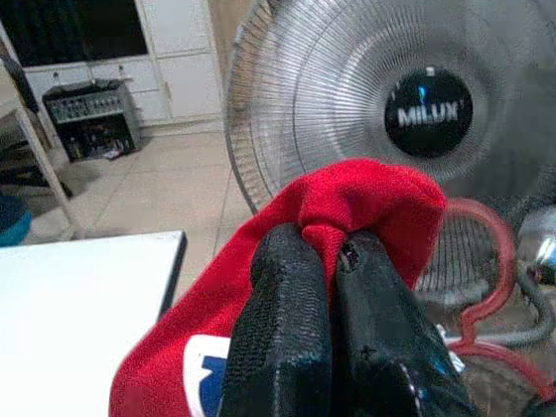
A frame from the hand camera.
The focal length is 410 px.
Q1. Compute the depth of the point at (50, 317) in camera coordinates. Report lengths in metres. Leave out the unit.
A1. 0.330

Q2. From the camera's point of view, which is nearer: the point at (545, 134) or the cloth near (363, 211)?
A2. cloth near (363, 211)

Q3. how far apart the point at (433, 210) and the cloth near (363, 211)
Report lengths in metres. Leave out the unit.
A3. 0.015

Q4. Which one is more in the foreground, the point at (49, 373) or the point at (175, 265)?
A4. point at (49, 373)

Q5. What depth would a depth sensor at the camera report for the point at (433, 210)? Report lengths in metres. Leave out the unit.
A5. 0.083

